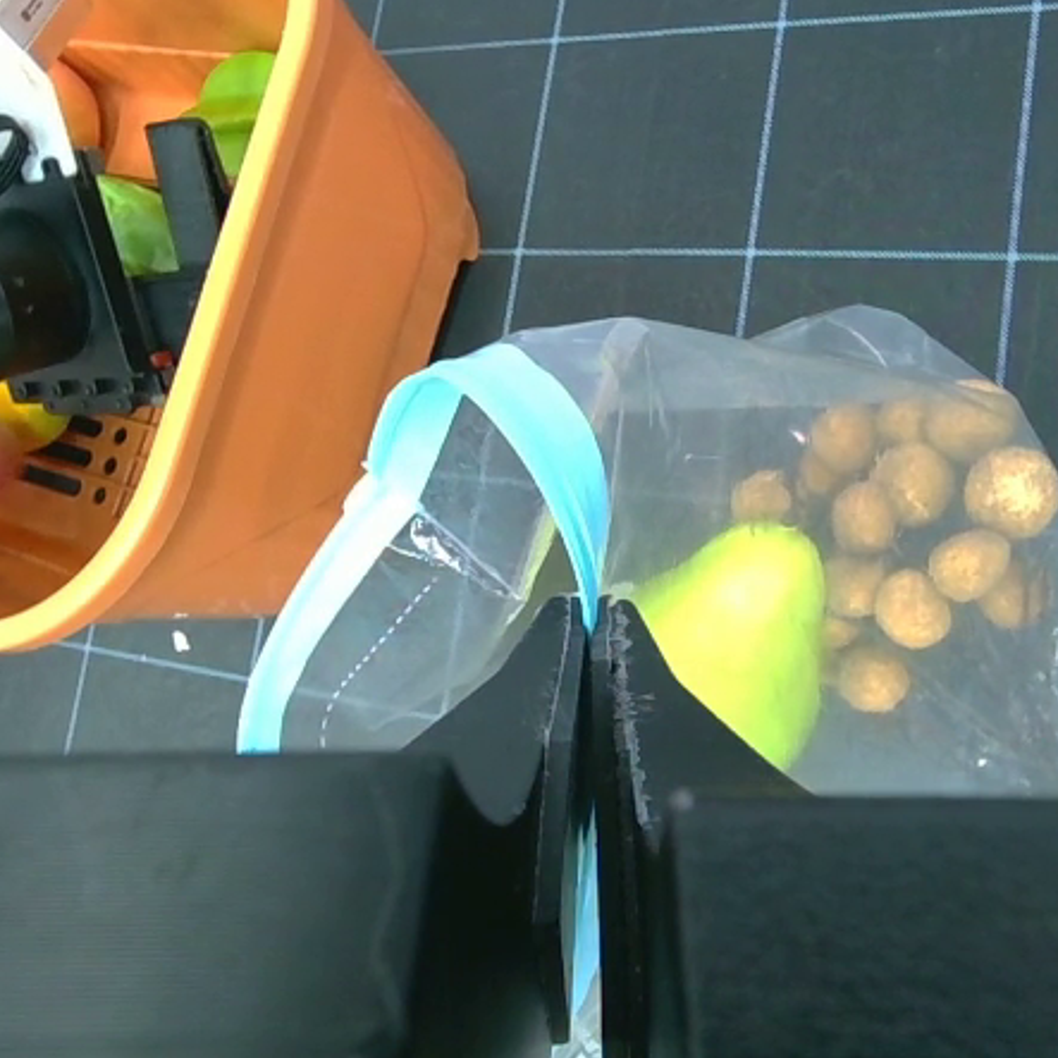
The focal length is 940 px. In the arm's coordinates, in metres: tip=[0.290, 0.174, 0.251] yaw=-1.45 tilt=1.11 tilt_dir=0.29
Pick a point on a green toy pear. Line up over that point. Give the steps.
Green toy pear: at (736, 614)
Spot straight below the gripper: (796, 669)
Error right in the picture ~ -0.001 m
Error up in the picture ~ 0.011 m
Picture right, in the arm's axes = (cos(yaw), sin(yaw)) = (cos(-1.45), sin(-1.45)) = (0.121, -0.993)
Picture up, in the arm's axes = (-sin(yaw), cos(yaw)) = (0.993, 0.121)
Move = error right * picture right + error up * picture up = -0.001 * (0.121, -0.993) + 0.011 * (0.993, 0.121) = (0.011, 0.002) m
Target = tip + move = (0.290, 0.174) + (0.011, 0.002) = (0.301, 0.176) m
Length of the move = sqrt(0.011**2 + 0.002**2) = 0.011 m
Lined up to begin with (within 0.02 m)? 0.011 < 0.02, so yes
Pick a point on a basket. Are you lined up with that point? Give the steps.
Basket: at (197, 507)
Spot straight below the gripper: (796, 669)
Error right in the picture ~ -0.162 m
Error up in the picture ~ 0.046 m
Picture right, in the arm's axes = (cos(yaw), sin(yaw)) = (cos(-1.45), sin(-1.45)) = (0.121, -0.993)
Picture up, in the arm's axes = (-sin(yaw), cos(yaw)) = (0.993, 0.121)
Move = error right * picture right + error up * picture up = -0.162 * (0.121, -0.993) + 0.046 * (0.993, 0.121) = (0.026, 0.166) m
Target = tip + move = (0.290, 0.174) + (0.026, 0.166) = (0.316, 0.340) m
Length of the move = sqrt(0.026**2 + 0.166**2) = 0.168 m
Lined up (within 0.02 m)? 0.168 >= 0.02, so no
